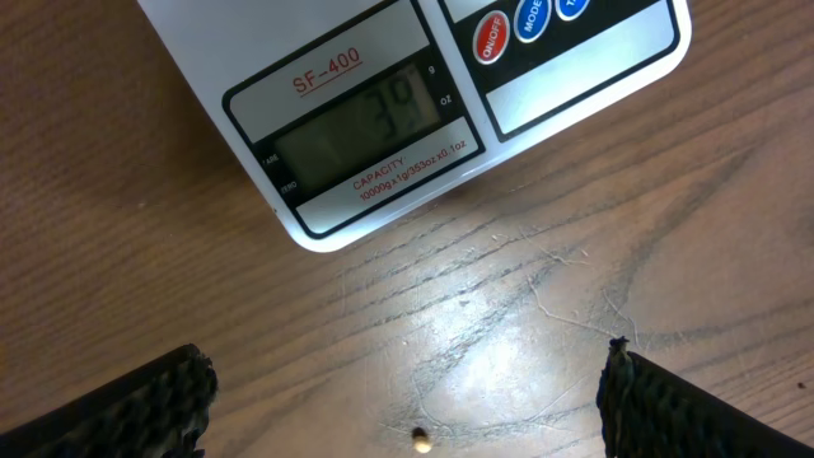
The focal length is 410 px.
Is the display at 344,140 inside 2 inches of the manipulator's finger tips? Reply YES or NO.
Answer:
NO
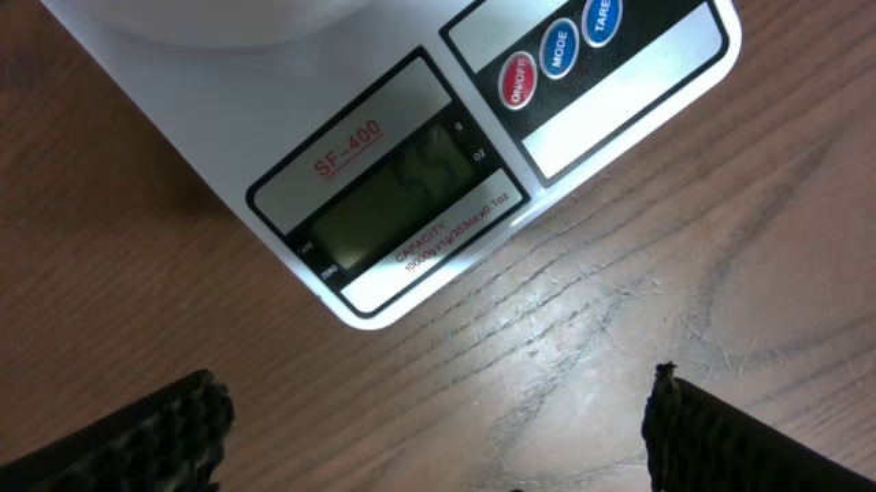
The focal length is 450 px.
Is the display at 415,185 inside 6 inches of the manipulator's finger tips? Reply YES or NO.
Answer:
YES
